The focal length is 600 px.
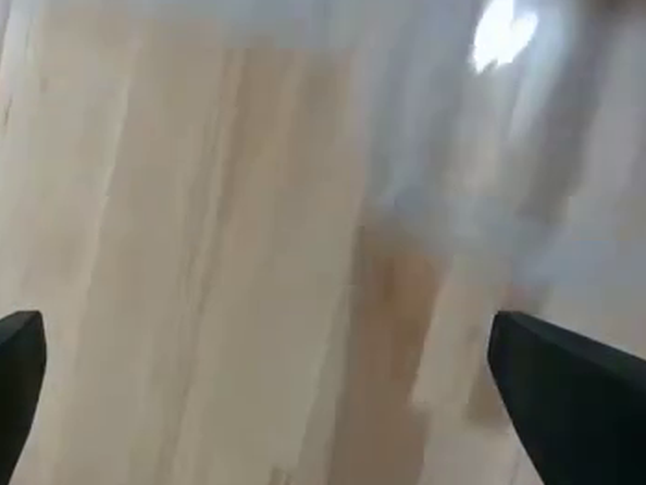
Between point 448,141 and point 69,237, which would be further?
point 69,237

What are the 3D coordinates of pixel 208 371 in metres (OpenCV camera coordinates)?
(-0.060, 0.067, 0.308)

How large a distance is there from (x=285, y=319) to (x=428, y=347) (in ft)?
0.224

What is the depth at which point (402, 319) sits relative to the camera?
0.961ft

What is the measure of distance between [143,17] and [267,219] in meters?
0.128

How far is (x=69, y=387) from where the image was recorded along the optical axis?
320 mm

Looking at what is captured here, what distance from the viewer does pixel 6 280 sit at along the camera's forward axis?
0.324 metres

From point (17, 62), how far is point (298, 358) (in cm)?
23.0

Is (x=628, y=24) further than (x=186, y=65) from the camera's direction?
No

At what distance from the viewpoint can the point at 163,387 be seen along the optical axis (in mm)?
311

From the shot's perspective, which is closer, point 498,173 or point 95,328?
point 498,173

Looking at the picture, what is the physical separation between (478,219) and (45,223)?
0.228 meters

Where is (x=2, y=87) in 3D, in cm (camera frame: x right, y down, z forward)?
(-18.5, -9.0, 32.2)

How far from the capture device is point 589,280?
0.281m

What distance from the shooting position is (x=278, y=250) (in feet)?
0.987

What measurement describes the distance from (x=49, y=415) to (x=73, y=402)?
0.060 ft

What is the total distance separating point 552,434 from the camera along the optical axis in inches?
3.86

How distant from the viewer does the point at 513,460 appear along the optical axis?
28.7 centimetres

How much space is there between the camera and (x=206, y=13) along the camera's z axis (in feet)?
0.993

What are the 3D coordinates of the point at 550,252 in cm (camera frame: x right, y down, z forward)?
(9.8, 0.4, 28.2)

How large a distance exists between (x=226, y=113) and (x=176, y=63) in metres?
0.039
